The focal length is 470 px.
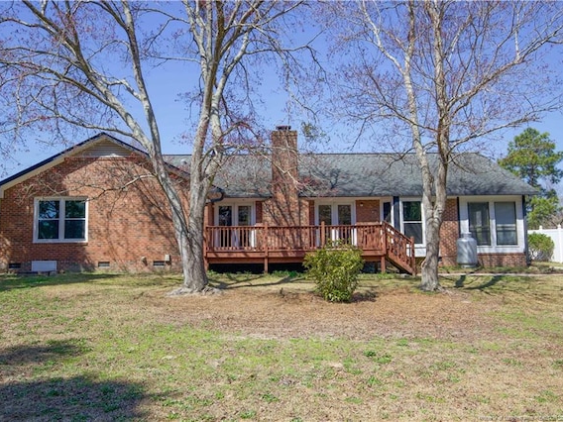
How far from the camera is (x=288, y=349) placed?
631 cm

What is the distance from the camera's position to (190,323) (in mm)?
8019

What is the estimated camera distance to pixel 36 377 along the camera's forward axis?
5.02m

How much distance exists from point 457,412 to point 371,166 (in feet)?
54.9

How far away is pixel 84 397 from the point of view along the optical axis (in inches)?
173

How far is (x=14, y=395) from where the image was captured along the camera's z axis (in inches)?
175

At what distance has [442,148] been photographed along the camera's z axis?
36.8 feet

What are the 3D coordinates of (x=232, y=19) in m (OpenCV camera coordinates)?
(-1.13, -4.42, 10.72)

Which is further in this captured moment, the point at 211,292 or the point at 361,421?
the point at 211,292

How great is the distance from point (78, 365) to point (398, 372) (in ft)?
12.3

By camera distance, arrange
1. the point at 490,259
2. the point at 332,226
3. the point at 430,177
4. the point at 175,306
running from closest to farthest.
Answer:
the point at 175,306 < the point at 430,177 < the point at 332,226 < the point at 490,259

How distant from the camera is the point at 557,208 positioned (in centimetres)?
3643

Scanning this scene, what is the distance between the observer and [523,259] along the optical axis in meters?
18.7

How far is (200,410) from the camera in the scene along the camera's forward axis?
413 centimetres

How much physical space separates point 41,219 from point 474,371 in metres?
15.5

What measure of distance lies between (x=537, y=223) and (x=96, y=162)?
110 ft

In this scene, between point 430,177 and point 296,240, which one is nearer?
point 430,177

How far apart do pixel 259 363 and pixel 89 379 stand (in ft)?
6.28

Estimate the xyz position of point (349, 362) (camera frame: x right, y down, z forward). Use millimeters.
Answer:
(825, 1842, 5711)

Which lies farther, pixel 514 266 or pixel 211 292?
pixel 514 266

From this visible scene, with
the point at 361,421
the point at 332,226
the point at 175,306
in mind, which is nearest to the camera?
the point at 361,421

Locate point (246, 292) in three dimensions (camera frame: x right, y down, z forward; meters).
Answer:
(-0.89, 2.05, 11.68)

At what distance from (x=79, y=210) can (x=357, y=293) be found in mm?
10737
